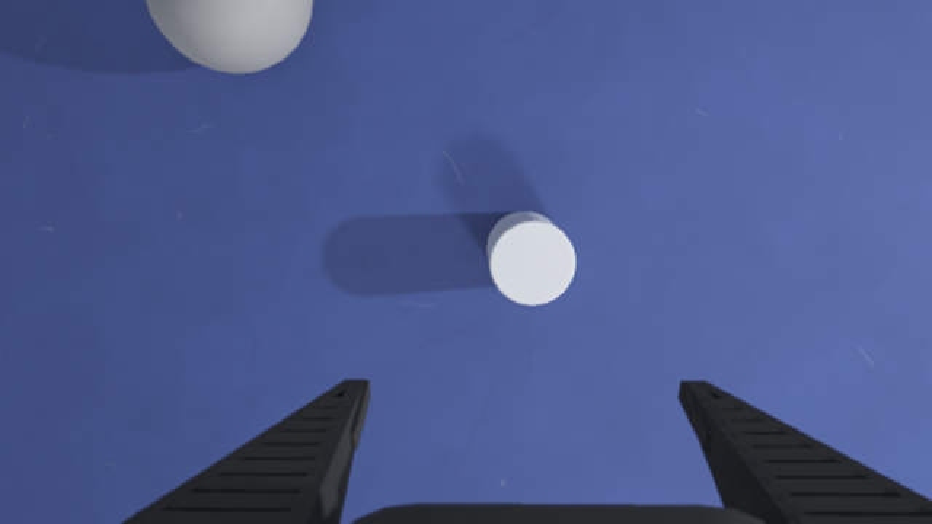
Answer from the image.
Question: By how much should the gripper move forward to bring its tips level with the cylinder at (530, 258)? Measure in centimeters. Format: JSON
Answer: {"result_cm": 10.7}

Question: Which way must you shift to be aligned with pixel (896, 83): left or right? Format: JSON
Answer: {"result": "right"}

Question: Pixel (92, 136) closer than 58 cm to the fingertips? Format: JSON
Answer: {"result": true}

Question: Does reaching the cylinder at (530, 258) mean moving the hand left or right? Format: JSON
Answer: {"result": "right"}

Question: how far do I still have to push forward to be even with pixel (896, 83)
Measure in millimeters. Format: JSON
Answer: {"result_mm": 163}

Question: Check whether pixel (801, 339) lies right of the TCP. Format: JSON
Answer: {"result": true}

